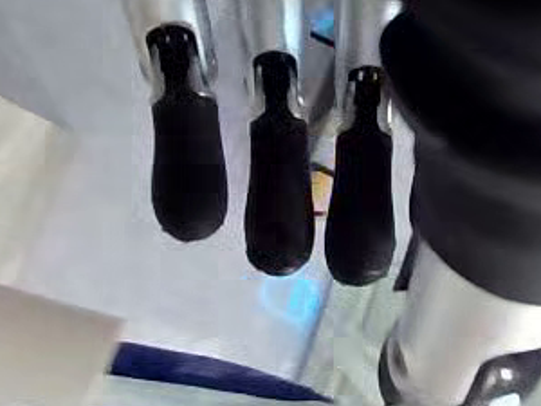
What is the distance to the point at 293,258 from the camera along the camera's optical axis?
16.4 centimetres

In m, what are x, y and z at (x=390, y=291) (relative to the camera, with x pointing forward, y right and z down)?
(0.574, 0.127, 0.093)

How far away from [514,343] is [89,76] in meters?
0.466

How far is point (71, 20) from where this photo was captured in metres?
0.510

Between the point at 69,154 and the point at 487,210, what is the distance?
47.4cm

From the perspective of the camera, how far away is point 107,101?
0.520 metres

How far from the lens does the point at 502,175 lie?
0.081 m

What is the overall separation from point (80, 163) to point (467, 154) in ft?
1.571

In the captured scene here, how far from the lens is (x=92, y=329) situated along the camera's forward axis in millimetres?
157

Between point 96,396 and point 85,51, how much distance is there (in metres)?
0.426

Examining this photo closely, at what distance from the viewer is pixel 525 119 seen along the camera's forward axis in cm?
7.6

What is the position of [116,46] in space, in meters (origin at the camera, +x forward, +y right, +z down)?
(0.517, -0.137, -0.144)

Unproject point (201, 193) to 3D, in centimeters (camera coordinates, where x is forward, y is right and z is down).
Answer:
(14.4, -1.7, -0.2)

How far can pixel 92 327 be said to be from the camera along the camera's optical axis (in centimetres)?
15.7

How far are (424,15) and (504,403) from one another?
0.405 feet

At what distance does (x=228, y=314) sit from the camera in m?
0.553

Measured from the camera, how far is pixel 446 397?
15.6 centimetres
